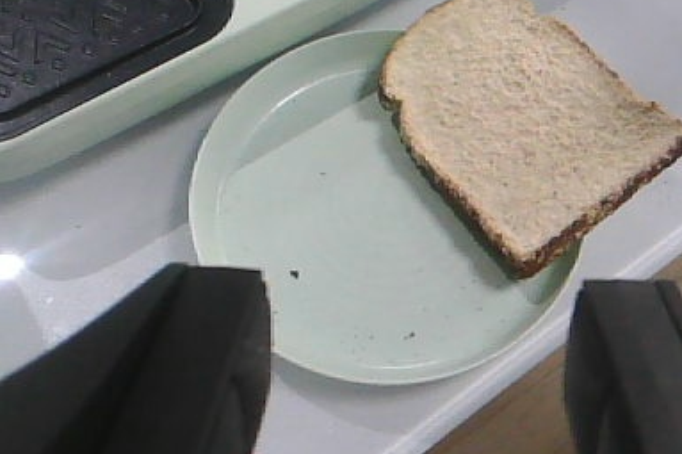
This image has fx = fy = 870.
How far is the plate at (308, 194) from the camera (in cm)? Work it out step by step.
Actual span ≈ 17.5 cm
Opposite edges: (246, 84), (479, 363)
Apparent span = √((479 − 246)² + (363 − 84)²) = 363 px
Depth = focal length × actual span ÷ apparent span = 870 × 17.5 ÷ 363 = 41.9 cm
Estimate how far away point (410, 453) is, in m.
0.370
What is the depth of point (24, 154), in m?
0.373
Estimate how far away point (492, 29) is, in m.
0.443
